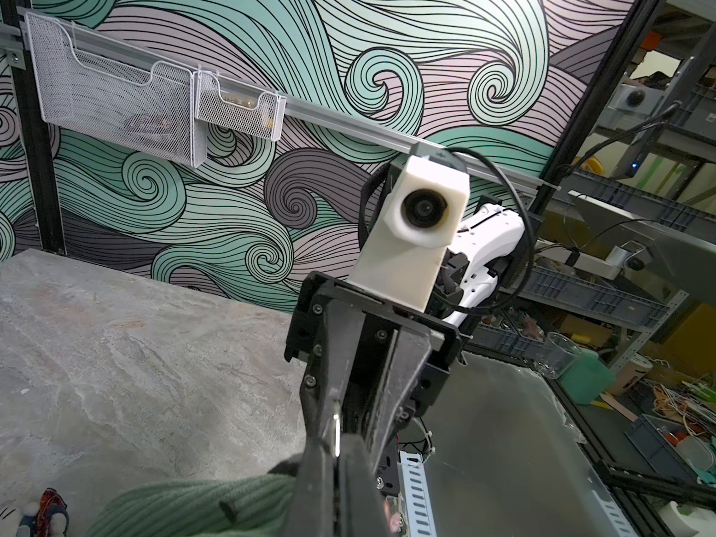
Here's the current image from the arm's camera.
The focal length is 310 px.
Q: What distance separates pixel (369,508) from the camera in inches? Tell me briefly.
A: The picture puts pixel (369,508) at a depth of 2.6 in.
Q: For pixel (9,516) and pixel (309,392), whose distance to the camera is larger? Answer in a sentence.
A: Given pixel (9,516) and pixel (309,392), the farther one from the lens is pixel (9,516).
Q: depth check: pixel (134,309) beyond pixel (106,430)?
A: Yes.
Q: Tell me: pixel (324,338) or pixel (294,175), which is nearer the camera? Answer in a sentence.
A: Of pixel (324,338) and pixel (294,175), the shallower in depth is pixel (324,338).
Q: Estimate the real-world distance between pixel (106,430) and pixel (324,338). In inches, please. Tell me briefly.
A: The estimated distance from pixel (324,338) to pixel (106,430) is 17.2 in.
